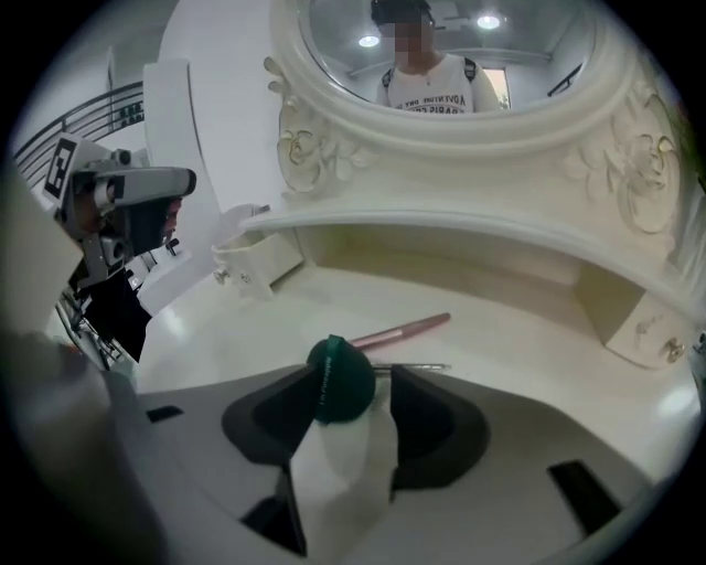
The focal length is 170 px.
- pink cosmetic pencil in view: Yes
